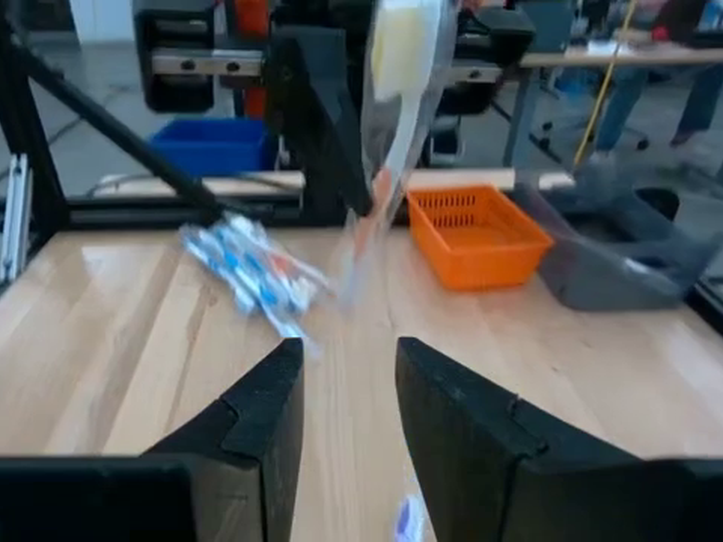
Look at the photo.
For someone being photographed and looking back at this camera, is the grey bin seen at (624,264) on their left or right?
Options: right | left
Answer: left
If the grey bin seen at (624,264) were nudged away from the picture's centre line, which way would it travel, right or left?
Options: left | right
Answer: right
